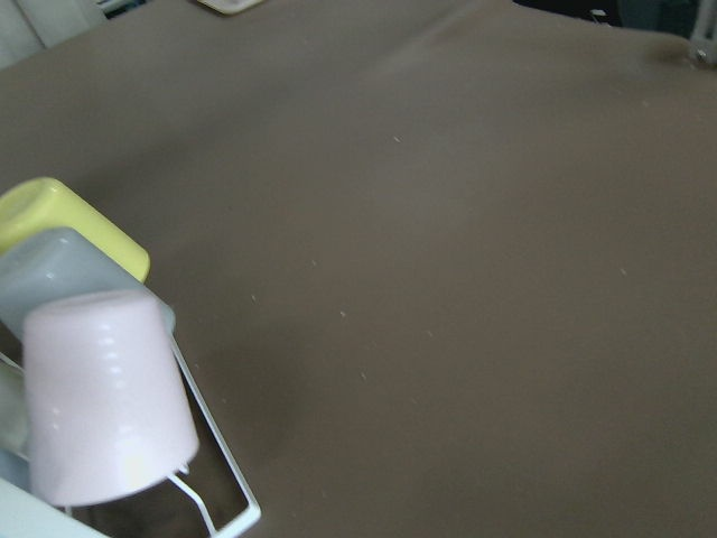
Between the spot at pixel column 661, row 80 and the spot at pixel column 399, row 469, how far is it?
1. 0.318 meters 2. 0.451 meters

2

If you measured from the camera, how much farther would the spot at pixel column 275, row 258 be than the spot at pixel column 399, row 469?
1. 0.160 meters 2. 0.102 meters 3. 0.250 meters 4. 0.390 meters

1

Estimate how far from the lens the spot at pixel column 661, row 80 is.
1. 1.042 meters 2. 0.505 meters

2

